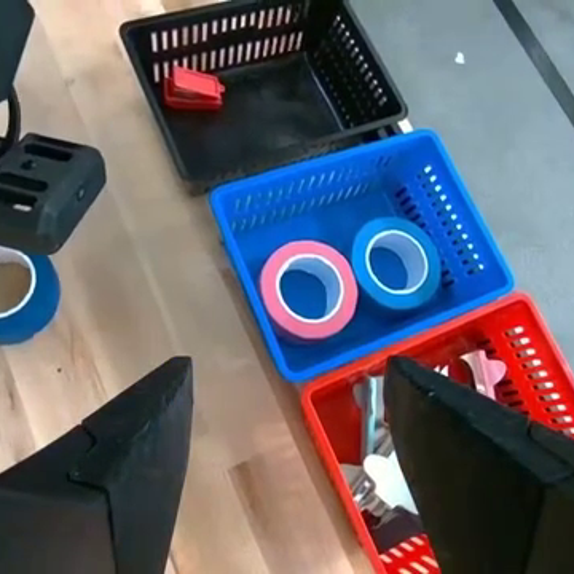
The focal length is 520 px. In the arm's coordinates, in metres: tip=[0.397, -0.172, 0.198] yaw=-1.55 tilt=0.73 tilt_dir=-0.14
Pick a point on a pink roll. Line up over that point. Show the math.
Pink roll: pixel (305, 290)
Spot straight below the gripper: (215, 445)
Gap right in the image ≈ 0.054 m
Gap up in the image ≈ 0.095 m
Image right, in the arm's axes = (cos(yaw), sin(yaw)) = (cos(-1.55), sin(-1.55)) = (0.021, -1.000)
Image up, in the arm's axes = (-sin(yaw), cos(yaw)) = (1.000, 0.021)
Move = gap right × image right + gap up × image up = 0.054 × (0.021, -1.000) + 0.095 × (1.000, 0.021) = (0.096, -0.052) m
New position = tip + move = (0.397, -0.172) + (0.096, -0.052) = (0.493, -0.224) m
Length of the move = √(0.096² + (-0.052)²) = 0.109 m
Lined up before the move (within 0.02 m)? 0.109 ≥ 0.02, so no
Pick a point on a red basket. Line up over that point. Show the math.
Red basket: pixel (525, 345)
Spot straight below the gripper: (215, 445)
Gap right in the image ≈ 0.179 m
Gap up in the image ≈ 0.055 m
Image right, in the arm's axes = (cos(yaw), sin(yaw)) = (cos(-1.55), sin(-1.55)) = (0.021, -1.000)
Image up, in the arm's axes = (-sin(yaw), cos(yaw)) = (1.000, 0.021)
Move = gap right × image right + gap up × image up = 0.179 × (0.021, -1.000) + 0.055 × (1.000, 0.021) = (0.059, -0.178) m
New position = tip + move = (0.397, -0.172) + (0.059, -0.178) = (0.456, -0.350) m
Length of the move = √(0.059² + (-0.178)²) = 0.188 m
Lined up before the move (within 0.02 m)? 0.188 ≥ 0.02, so no
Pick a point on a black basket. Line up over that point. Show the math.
Black basket: pixel (367, 72)
Spot straight below the gripper: (215, 445)
Gap right in the image ≈ 0.091 m
Gap up in the image ≈ 0.235 m
Image right, in the arm's axes = (cos(yaw), sin(yaw)) = (cos(-1.55), sin(-1.55)) = (0.021, -1.000)
Image up, in the arm's axes = (-sin(yaw), cos(yaw)) = (1.000, 0.021)
Move = gap right × image right + gap up × image up = 0.091 × (0.021, -1.000) + 0.235 × (1.000, 0.021) = (0.237, -0.086) m
New position = tip + move = (0.397, -0.172) + (0.237, -0.086) = (0.634, -0.258) m
Length of the move = √(0.237² + (-0.086)²) = 0.252 m
Lined up before the move (within 0.02 m)? 0.252 ≥ 0.02, so no
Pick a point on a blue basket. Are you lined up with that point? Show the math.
Blue basket: pixel (254, 201)
Spot straight below the gripper: (215, 445)
Gap right in the image ≈ 0.016 m
Gap up in the image ≈ 0.135 m
Image right, in the arm's axes = (cos(yaw), sin(yaw)) = (cos(-1.55), sin(-1.55)) = (0.021, -1.000)
Image up, in the arm's axes = (-sin(yaw), cos(yaw)) = (1.000, 0.021)
Move = gap right × image right + gap up × image up = 0.016 × (0.021, -1.000) + 0.135 × (1.000, 0.021) = (0.135, -0.013) m
New position = tip + move = (0.397, -0.172) + (0.135, -0.013) = (0.532, -0.185) m
Length of the move = √(0.135² + (-0.013)²) = 0.136 m
Lined up (within 0.02 m)? 0.136 ≥ 0.02, so no
